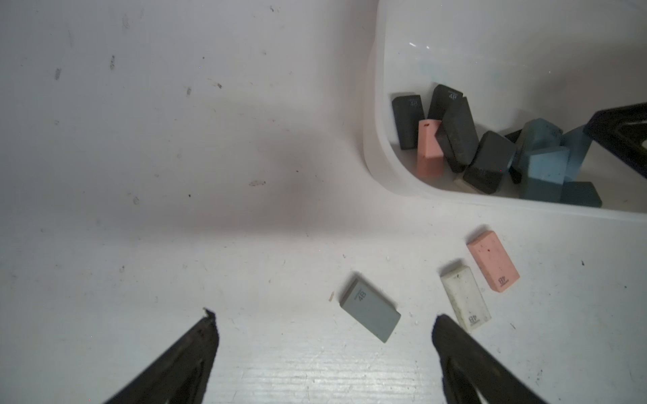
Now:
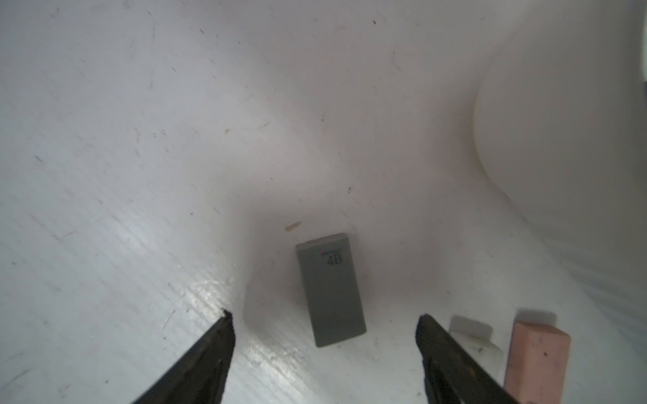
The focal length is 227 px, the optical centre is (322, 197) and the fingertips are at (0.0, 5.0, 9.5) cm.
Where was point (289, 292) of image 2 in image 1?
[353, 329]
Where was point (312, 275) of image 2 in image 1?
[357, 312]
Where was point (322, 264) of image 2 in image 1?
[358, 303]
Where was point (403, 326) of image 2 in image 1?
[418, 295]
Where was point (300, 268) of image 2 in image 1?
[349, 313]
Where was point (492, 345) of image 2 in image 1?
[463, 267]
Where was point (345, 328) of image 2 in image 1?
[390, 322]
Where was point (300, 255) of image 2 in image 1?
[344, 307]
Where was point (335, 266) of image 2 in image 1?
[364, 298]
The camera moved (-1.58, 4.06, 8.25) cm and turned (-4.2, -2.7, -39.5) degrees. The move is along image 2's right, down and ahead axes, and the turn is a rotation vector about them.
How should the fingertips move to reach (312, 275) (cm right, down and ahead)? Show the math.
In image 1: (357, 312)
Lens distortion: small, but non-square pixels can throw off triangulation
Depth ≈ 10.2 cm
Right of the camera ≈ -0.4 cm
Down from the camera ≈ 3.3 cm
From the fingertips = (right, down, depth) - fingertips = (-0.4, 3.3, 10.2) - (0.0, 5.0, 9.5) = (-0.4, -1.7, 0.7) cm
Between the fingers? maybe
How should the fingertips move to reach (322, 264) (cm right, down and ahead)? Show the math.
In image 1: (358, 303)
Lens distortion: small, but non-square pixels can throw off triangulation
Depth ≈ 10.2 cm
Right of the camera ≈ 0.0 cm
Down from the camera ≈ 2.8 cm
From the fingertips = (right, down, depth) - fingertips = (0.0, 2.8, 10.2) - (0.0, 5.0, 9.5) = (0.0, -2.2, 0.7) cm
Between the fingers? no
